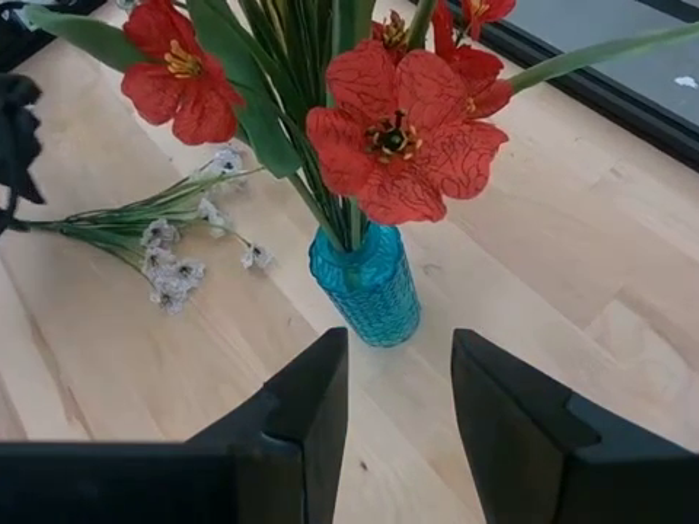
> depth from camera for point (158, 422)
~0.365 metres
> Point (677, 345) and point (153, 204): distance?
~0.447 metres
> How long would a straight line from point (34, 259) to point (98, 259) be?
~0.074 metres
